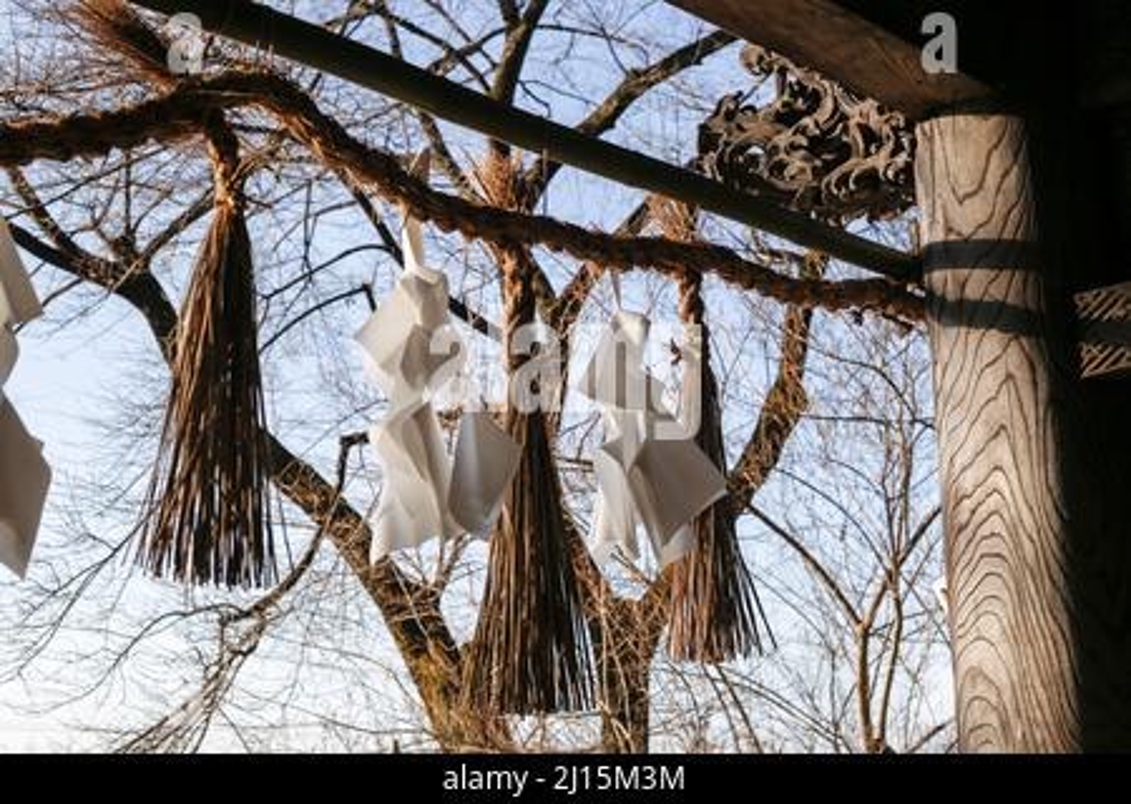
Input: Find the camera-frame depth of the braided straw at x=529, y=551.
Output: Approx. 2.65 meters.
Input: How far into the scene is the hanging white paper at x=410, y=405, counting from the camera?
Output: Approx. 2.47 meters.
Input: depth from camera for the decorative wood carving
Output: Approx. 3.14 meters.
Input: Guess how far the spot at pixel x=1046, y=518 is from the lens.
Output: Approx. 2.67 meters.
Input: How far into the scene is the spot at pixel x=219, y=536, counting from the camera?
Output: Approx. 2.25 meters.
